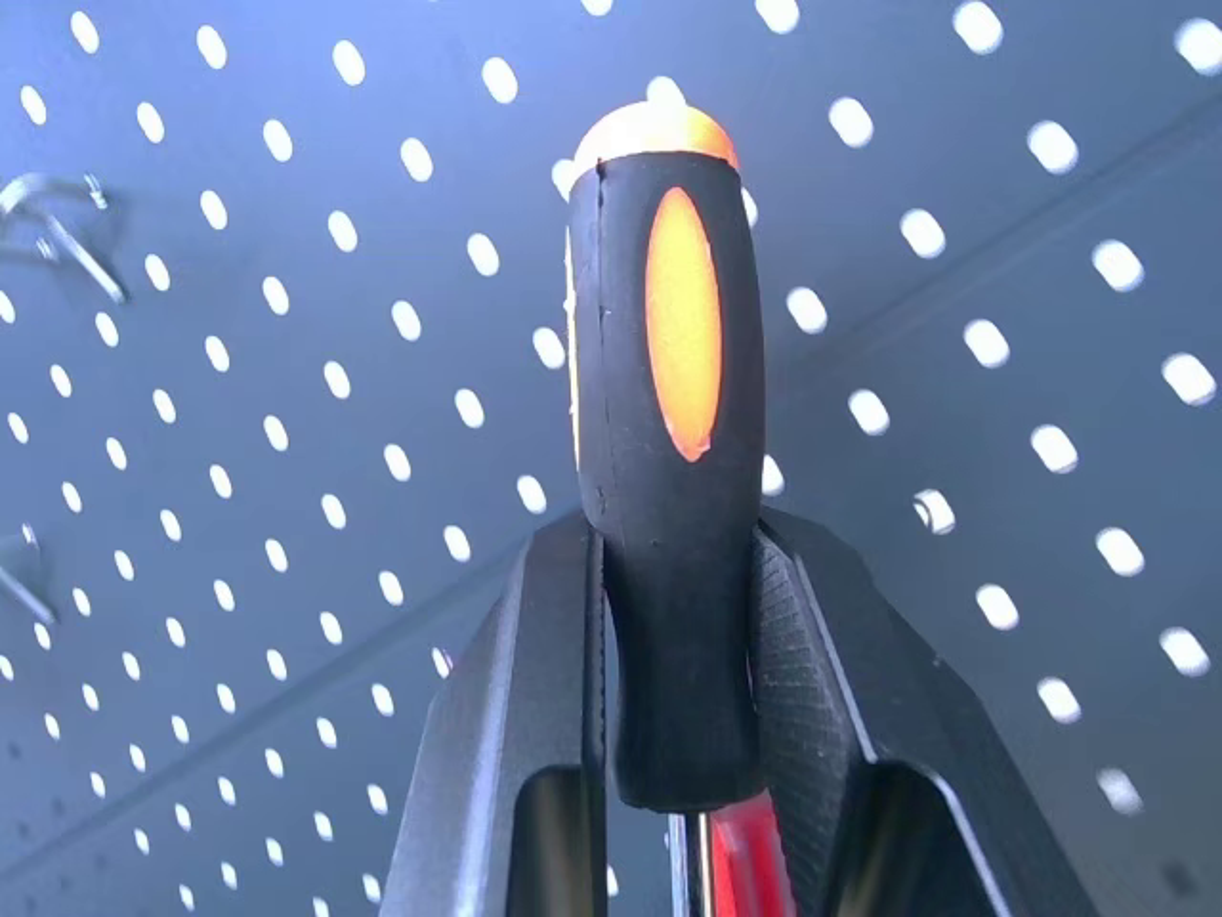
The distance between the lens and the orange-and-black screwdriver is 8 centimeters.
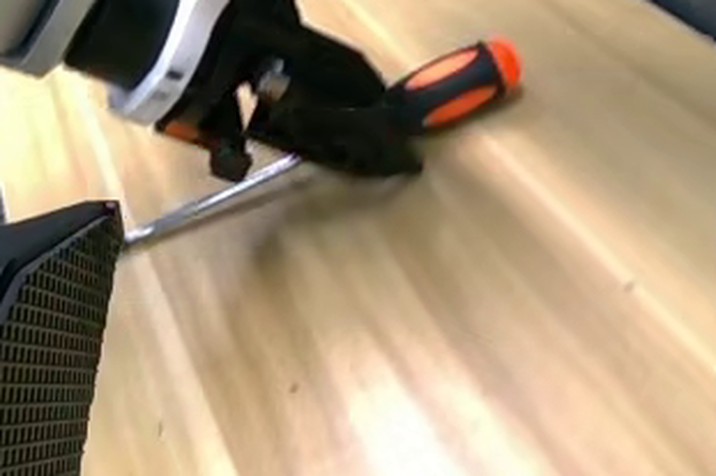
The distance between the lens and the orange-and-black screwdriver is 37 centimeters.
